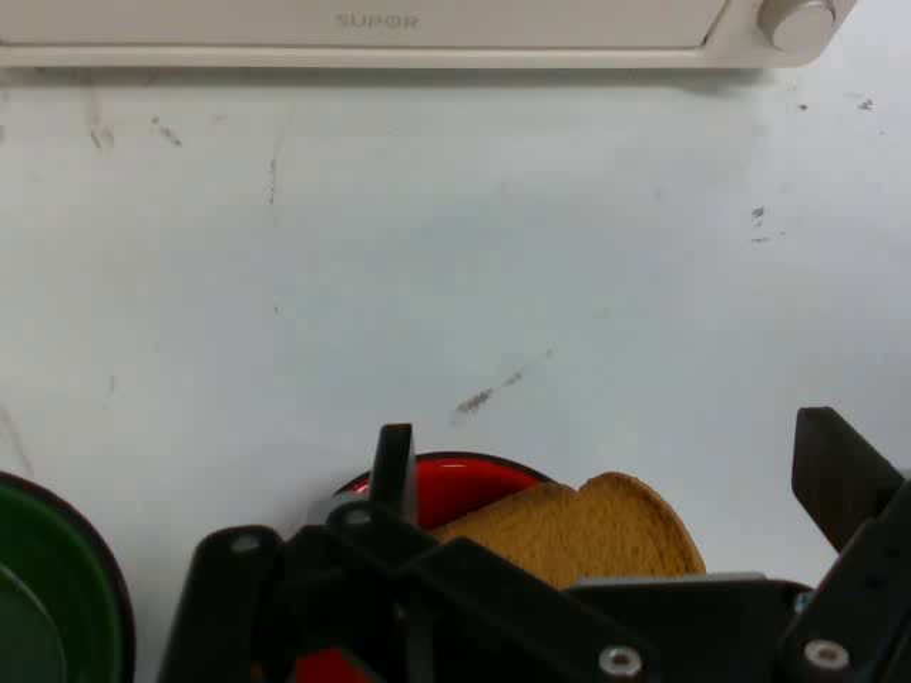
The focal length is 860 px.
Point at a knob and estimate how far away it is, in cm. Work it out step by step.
Pixel: (794, 24)
Endpoints: (760, 26), (834, 26)
Apparent size = 834 - 760 = 74 px
Real size: about 4.3 cm
Distance from the camera = focal length * real size / apparent size = 860 * 4.3 / 74 = 50.0 cm
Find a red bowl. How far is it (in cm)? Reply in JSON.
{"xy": [457, 483], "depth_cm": 37.5}
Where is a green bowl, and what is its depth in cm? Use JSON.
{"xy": [64, 598], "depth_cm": 34.5}
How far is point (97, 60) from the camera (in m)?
0.482
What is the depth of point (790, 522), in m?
0.450
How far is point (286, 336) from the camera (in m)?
0.454
